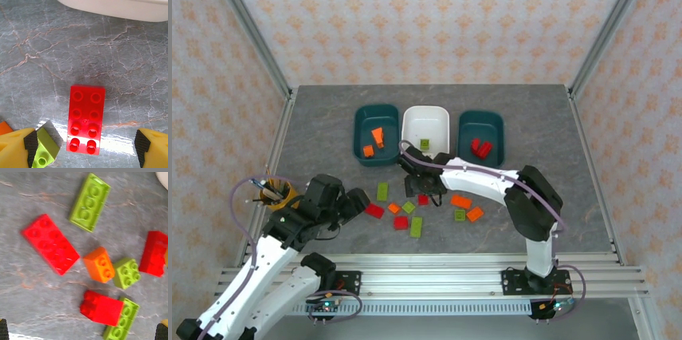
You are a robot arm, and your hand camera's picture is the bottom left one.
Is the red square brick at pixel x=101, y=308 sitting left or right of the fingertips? right
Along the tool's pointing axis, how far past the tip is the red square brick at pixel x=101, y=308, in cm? approx. 12.0 cm
